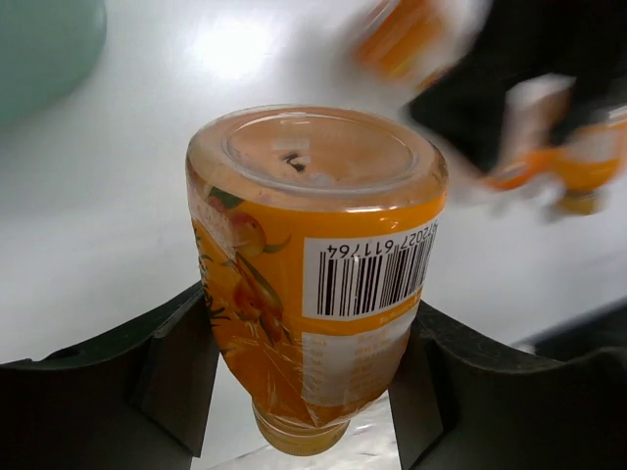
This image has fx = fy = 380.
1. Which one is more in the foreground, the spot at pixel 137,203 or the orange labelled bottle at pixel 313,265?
Closer: the orange labelled bottle at pixel 313,265
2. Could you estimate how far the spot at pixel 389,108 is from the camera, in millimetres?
The spot at pixel 389,108 sits about 327 mm away.
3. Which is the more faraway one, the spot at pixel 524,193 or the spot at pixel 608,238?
The more distant is the spot at pixel 608,238.
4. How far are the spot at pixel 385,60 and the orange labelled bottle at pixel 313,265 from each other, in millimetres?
I get 244 mm.
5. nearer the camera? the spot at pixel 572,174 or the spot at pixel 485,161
I'd say the spot at pixel 485,161.
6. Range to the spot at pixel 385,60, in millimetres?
Roughly 272 mm from the viewpoint.
